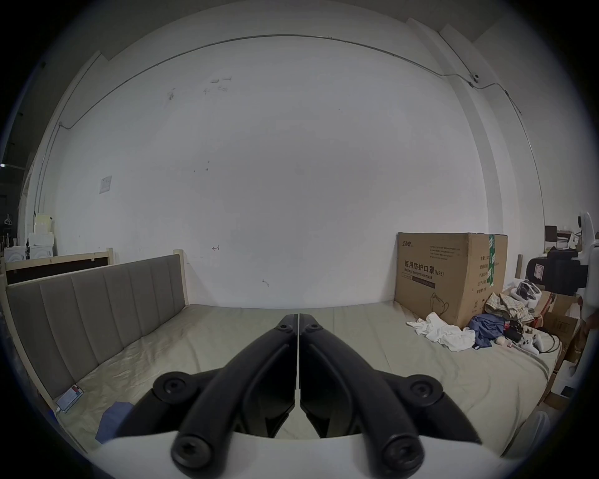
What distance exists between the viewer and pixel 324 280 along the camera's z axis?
113.4 cm

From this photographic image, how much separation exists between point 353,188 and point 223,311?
1.171m

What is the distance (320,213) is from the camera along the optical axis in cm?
112.1

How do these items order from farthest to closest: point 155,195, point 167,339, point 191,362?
point 155,195 → point 167,339 → point 191,362

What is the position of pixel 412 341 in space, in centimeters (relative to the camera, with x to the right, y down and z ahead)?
(50.8, 45.4, 61.1)

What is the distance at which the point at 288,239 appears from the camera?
3.658ft

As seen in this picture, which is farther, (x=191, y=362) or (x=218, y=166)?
(x=218, y=166)

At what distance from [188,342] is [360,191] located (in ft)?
4.302

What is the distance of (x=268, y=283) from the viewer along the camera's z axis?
111.4 centimetres

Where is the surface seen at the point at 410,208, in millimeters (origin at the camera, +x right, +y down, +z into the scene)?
(836, -240, 1155)

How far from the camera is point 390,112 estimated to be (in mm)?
1119

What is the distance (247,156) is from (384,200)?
99.4 centimetres

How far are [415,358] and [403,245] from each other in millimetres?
790

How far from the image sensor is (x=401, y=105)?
112.0 centimetres

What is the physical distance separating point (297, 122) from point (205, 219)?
93.5cm

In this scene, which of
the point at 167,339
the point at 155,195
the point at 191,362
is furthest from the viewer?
the point at 155,195

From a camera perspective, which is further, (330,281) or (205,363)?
(330,281)

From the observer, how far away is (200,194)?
3.512ft

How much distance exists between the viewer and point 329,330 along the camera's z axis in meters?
0.804

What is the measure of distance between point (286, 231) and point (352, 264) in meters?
0.492

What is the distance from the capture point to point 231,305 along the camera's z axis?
110.1cm

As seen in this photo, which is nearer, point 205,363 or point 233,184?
point 205,363

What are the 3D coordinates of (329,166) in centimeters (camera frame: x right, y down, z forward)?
(20.4, -49.6, 111.4)
